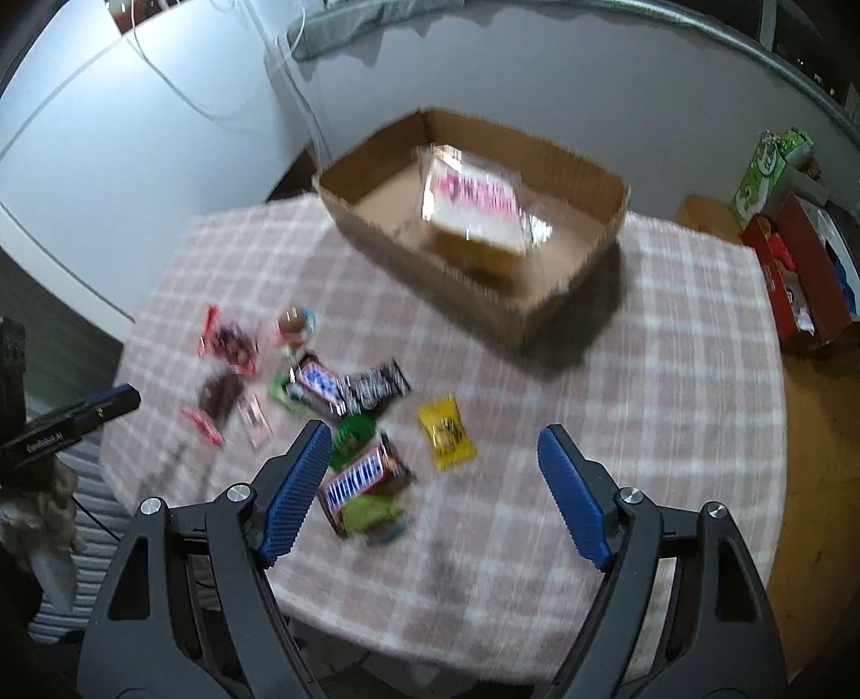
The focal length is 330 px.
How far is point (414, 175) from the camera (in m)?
0.34
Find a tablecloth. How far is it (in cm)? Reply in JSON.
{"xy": [672, 376], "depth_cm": 20.4}
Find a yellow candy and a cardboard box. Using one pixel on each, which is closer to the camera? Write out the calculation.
Yellow candy: at (446, 430), depth: about 21.7 cm
Cardboard box: at (570, 166), depth: about 25.1 cm
Depths: 21.7 < 25.1
Answer: yellow candy
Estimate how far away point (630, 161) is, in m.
0.57
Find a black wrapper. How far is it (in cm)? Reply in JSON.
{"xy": [377, 384], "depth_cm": 23.5}
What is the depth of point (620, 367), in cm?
21.8
